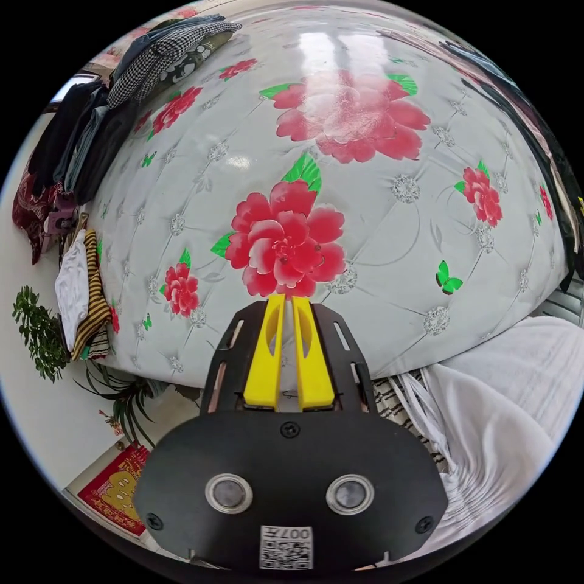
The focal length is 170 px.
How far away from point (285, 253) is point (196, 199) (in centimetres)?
14.9

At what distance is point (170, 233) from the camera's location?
0.667 ft

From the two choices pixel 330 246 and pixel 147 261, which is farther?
pixel 147 261

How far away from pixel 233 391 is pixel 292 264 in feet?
0.442

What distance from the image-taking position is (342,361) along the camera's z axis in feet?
0.248

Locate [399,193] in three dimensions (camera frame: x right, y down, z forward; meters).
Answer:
(0.106, -0.104, 0.135)

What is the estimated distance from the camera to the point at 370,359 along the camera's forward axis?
0.555ft

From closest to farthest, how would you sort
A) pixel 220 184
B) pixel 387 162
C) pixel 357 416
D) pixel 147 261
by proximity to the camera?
pixel 357 416 → pixel 387 162 → pixel 220 184 → pixel 147 261

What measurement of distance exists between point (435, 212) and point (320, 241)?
0.131 meters

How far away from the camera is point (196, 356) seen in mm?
227

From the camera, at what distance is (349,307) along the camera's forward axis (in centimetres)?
16.6

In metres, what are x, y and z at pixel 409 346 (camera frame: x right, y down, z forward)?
(0.125, 0.053, 0.157)

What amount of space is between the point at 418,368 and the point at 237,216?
0.925ft

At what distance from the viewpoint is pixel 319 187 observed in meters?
0.153

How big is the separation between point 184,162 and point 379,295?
0.325 m

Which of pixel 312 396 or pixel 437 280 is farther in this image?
pixel 437 280

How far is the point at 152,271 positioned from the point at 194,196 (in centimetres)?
14.2

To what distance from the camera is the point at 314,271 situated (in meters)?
0.169

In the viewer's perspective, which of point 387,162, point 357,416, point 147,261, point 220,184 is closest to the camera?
point 357,416

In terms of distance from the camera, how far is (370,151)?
13.1 centimetres

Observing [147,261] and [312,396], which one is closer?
[312,396]

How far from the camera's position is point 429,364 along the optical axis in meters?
0.155

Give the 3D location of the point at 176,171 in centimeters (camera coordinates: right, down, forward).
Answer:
(-18.2, -19.3, 18.4)
